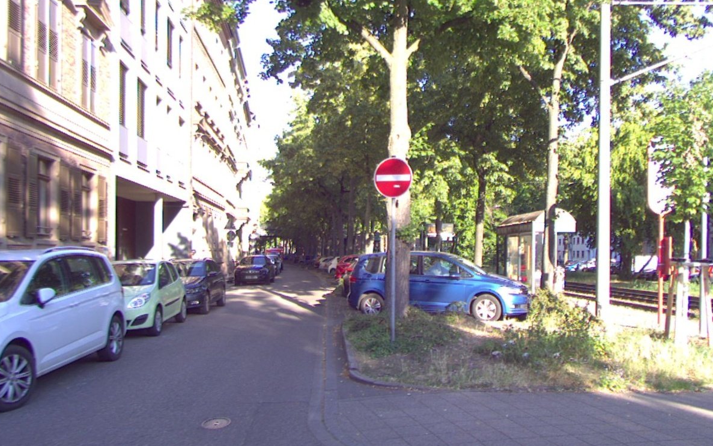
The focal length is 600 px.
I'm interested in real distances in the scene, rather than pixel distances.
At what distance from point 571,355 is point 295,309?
10.8 meters

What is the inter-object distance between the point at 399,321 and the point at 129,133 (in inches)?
613

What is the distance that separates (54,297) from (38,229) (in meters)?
9.31

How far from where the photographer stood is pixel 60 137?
52.8 feet

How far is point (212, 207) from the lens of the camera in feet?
126

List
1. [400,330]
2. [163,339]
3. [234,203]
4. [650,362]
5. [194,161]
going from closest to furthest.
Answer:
[650,362]
[400,330]
[163,339]
[194,161]
[234,203]

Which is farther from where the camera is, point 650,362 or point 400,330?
point 400,330

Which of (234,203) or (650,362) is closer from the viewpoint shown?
(650,362)

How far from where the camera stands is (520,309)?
1330 cm

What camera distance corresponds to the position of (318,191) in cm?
4224

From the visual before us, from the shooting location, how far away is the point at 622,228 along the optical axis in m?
33.8

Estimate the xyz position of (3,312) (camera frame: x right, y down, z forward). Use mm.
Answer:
(-3644, 886, 6074)

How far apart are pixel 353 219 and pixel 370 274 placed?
1819cm

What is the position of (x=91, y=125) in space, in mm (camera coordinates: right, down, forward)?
(-8119, -2842, 18364)

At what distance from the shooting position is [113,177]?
2011 centimetres

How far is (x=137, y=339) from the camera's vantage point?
10858mm

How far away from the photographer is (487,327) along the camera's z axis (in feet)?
35.5

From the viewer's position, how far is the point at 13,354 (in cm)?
605

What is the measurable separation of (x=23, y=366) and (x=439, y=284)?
9444mm

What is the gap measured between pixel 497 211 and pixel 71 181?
50218 mm

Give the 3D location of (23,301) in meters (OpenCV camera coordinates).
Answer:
(-3.65, 0.83, 6.44)

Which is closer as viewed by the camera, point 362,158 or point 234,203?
point 362,158

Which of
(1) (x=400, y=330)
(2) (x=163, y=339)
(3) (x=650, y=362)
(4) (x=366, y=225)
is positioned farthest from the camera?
(4) (x=366, y=225)
